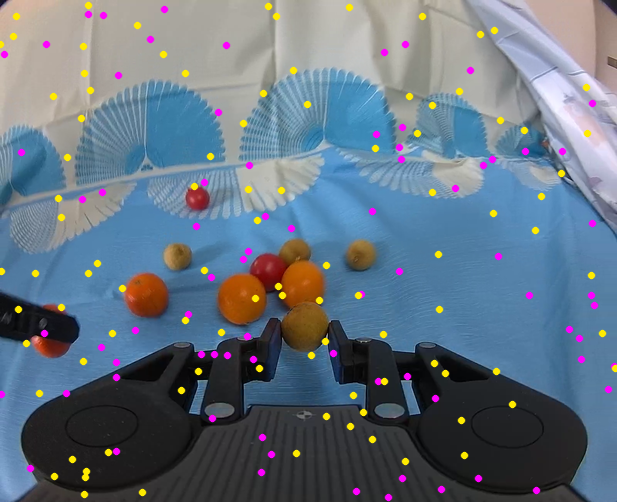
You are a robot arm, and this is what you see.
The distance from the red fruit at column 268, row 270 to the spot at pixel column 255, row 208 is 12.6 cm.
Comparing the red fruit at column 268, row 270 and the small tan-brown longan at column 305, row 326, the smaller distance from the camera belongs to the small tan-brown longan.
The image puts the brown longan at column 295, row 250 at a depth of 24.1 cm.
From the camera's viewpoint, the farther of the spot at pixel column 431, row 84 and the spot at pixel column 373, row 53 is the spot at pixel column 431, row 84.
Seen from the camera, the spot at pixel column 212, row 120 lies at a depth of 39.5 cm.
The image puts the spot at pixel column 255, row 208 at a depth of 32.3 cm.
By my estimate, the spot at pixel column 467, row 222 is 31.0 cm from the camera.
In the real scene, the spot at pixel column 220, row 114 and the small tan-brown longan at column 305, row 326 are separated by 39.2 cm, point to point.
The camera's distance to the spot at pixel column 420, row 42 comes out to 39.6 cm.
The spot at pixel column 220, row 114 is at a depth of 39.4 cm.
